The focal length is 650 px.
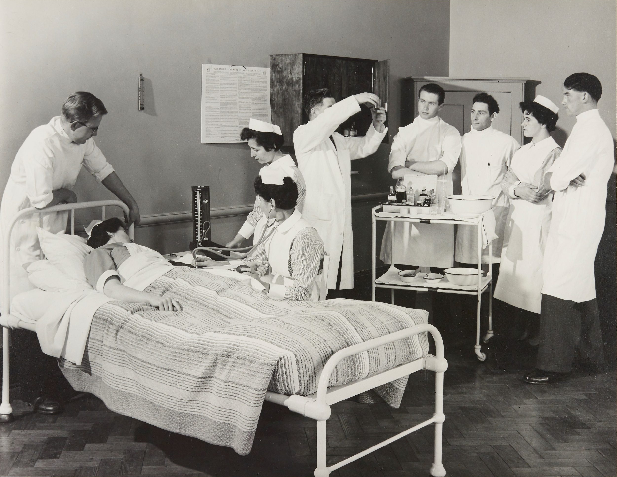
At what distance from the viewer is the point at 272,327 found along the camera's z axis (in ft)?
7.92

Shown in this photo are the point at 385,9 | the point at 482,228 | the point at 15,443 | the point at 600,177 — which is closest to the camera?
the point at 15,443

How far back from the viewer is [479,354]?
13.1ft

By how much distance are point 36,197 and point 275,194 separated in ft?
3.71

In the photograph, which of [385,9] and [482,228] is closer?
[482,228]

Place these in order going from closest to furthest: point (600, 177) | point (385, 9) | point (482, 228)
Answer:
point (600, 177), point (482, 228), point (385, 9)

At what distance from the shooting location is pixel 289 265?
3.07 meters

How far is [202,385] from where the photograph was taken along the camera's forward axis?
7.71 ft

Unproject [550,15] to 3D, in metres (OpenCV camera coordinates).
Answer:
(1.43, -1.32, 3.87)

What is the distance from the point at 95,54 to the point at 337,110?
149 centimetres

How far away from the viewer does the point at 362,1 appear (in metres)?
4.87

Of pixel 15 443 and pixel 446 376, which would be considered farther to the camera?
pixel 446 376

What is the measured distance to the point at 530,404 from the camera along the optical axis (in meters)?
3.35

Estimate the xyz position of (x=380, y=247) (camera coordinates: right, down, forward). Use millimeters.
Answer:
(619, 76, 5614)

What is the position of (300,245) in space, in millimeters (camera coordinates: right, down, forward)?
(-35, 33, 3014)

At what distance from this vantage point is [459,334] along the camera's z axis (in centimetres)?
444

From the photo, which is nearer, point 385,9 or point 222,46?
point 222,46

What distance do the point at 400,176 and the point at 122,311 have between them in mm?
2500

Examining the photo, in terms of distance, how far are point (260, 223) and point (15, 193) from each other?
4.37 feet

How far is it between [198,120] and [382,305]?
197cm

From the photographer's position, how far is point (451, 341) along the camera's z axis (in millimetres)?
4318

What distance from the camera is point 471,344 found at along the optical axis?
428cm

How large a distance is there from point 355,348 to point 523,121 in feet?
8.31
